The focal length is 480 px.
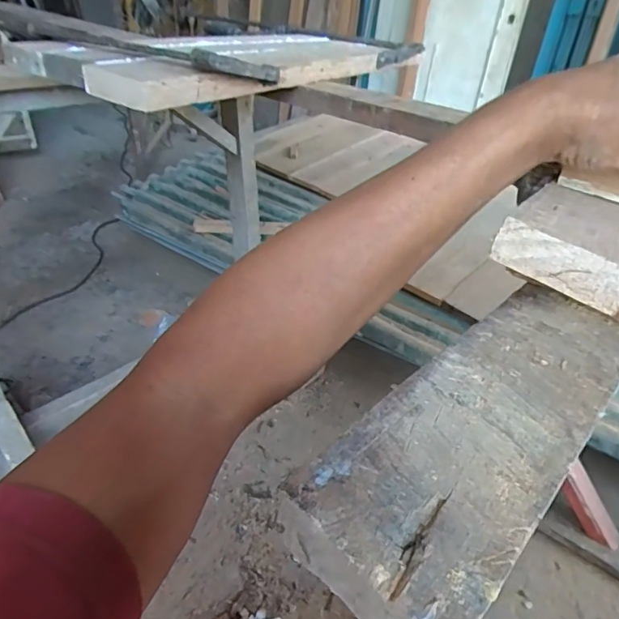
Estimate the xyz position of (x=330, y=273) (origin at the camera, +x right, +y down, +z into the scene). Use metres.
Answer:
(0.011, -0.020, 0.263)

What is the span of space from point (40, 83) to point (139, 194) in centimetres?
99.7

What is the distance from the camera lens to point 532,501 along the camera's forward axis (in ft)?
0.656

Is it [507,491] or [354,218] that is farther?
[354,218]

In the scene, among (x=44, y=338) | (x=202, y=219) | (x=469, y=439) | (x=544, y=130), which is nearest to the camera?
(x=469, y=439)

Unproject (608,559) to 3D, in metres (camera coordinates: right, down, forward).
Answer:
(0.649, 0.542, 1.029)

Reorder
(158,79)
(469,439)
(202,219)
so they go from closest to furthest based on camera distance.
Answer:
(469,439)
(158,79)
(202,219)

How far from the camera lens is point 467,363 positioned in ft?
0.889

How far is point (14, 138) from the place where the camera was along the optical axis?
241.5 centimetres

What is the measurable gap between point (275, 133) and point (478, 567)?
222.8 centimetres

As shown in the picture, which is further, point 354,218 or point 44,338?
point 44,338

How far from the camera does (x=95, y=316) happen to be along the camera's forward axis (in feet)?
5.512

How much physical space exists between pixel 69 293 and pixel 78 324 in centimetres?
19.9

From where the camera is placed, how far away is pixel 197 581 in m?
0.982

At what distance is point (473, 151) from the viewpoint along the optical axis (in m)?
0.264

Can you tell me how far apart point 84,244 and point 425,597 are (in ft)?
7.216

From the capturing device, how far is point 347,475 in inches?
7.97

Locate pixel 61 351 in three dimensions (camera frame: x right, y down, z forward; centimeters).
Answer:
(-81.2, 13.7, 160.2)

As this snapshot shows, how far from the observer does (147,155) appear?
2653 millimetres

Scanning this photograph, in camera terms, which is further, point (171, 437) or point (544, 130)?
point (544, 130)

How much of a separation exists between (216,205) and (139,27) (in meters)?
1.215

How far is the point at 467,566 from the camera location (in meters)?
0.174

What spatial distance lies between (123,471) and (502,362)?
20.8 cm
